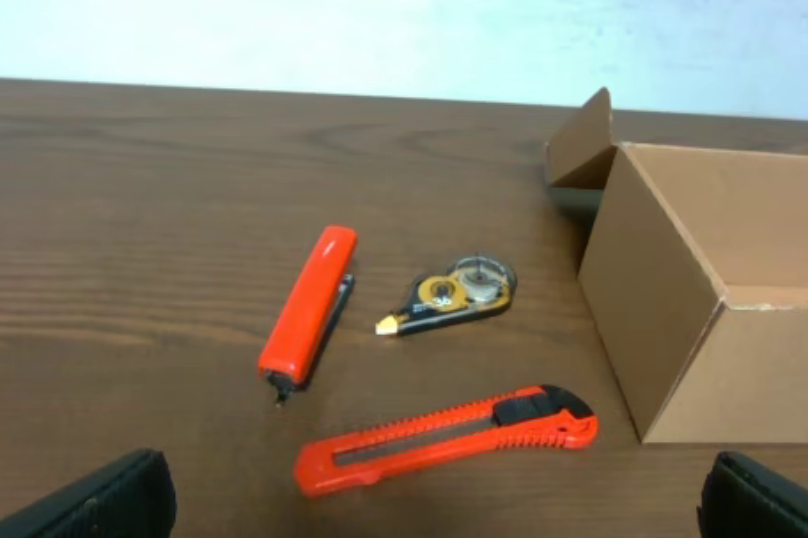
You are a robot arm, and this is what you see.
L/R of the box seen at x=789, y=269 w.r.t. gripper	right
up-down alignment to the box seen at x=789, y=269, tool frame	9cm down
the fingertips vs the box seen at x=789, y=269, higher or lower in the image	lower
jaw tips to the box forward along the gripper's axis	29cm
